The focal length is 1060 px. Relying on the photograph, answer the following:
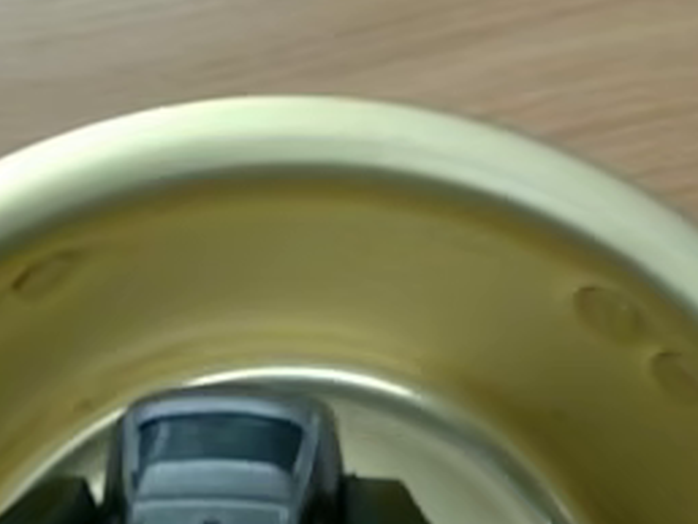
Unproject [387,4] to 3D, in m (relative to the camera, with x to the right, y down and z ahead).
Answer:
(0.008, -0.057, 0.231)

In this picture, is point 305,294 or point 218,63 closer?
point 305,294

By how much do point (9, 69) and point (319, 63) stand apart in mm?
64

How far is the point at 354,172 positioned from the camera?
13.6 centimetres

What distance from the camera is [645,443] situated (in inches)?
6.32

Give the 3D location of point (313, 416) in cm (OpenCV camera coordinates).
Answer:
(-0.4, 1.7, 11.4)

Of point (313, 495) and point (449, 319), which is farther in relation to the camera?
point (449, 319)

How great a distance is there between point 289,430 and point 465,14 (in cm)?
14.4

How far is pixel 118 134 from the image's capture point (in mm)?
134

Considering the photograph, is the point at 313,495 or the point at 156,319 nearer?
the point at 313,495

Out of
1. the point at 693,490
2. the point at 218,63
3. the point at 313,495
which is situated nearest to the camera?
the point at 313,495

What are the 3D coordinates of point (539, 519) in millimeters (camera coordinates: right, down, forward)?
(34, 46, 188)

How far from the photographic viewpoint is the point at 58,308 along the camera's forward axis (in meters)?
0.152

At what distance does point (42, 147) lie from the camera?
13.3 centimetres

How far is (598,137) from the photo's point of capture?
0.740 feet

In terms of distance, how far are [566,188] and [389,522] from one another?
54mm

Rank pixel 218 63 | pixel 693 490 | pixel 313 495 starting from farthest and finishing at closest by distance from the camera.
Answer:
1. pixel 218 63
2. pixel 693 490
3. pixel 313 495

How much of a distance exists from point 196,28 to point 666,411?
12.8 cm

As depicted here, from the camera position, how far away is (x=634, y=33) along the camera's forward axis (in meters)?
0.236

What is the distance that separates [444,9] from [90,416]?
117 millimetres

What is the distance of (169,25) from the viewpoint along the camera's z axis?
223 mm

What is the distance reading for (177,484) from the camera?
0.108m

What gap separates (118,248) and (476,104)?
106mm
